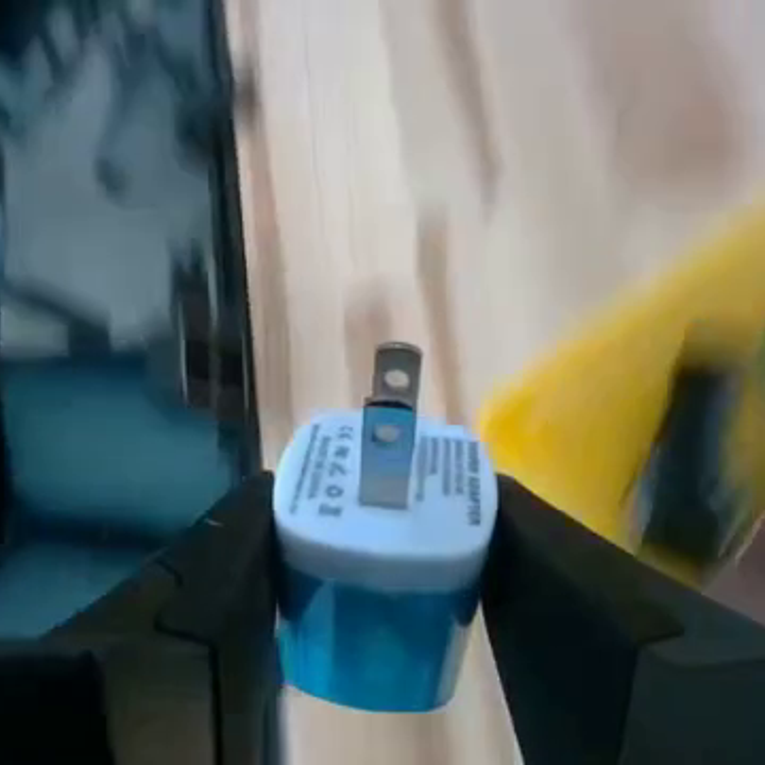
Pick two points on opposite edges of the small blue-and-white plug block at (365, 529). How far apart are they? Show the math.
Physical span ≈ 2.7 cm
Opposite edges: (275, 529), (494, 529)
Apparent span = 494 - 275 = 219 px
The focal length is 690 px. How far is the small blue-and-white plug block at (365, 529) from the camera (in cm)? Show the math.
Depth = focal length * physical span / apparent span = 690 * 2.7 / 219 = 8.5 cm
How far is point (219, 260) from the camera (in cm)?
37.4
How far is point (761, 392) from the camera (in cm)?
21.8
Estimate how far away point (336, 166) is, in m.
0.343
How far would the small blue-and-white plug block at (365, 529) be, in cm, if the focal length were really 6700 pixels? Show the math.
Depth = focal length * physical span / apparent span = 6700 * 2.7 / 219 = 82.6 cm
